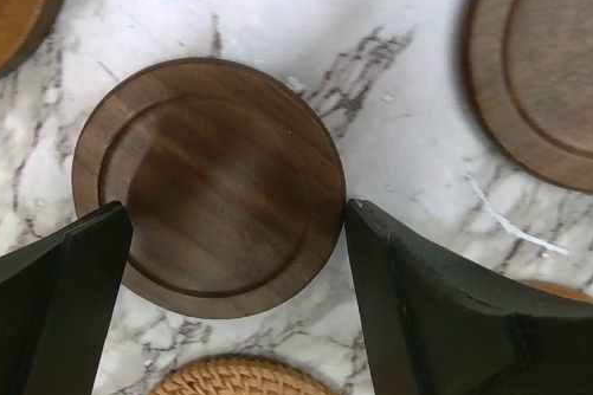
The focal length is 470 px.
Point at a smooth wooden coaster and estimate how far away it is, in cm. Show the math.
Pixel: (221, 164)
Opposite edges: (138, 75), (286, 299)
Span in the image = sqrt((286 - 138)**2 + (299 - 75)**2) = 268 px
Physical span ~ 8.7 cm
Distance = focal length * physical span / span in the image = 470 * 8.7 / 268 = 15.3 cm
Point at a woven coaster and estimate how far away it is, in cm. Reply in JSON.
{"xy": [232, 394], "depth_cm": 17.3}
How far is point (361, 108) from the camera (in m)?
0.143
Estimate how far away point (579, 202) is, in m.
0.144
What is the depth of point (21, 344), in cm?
8.1
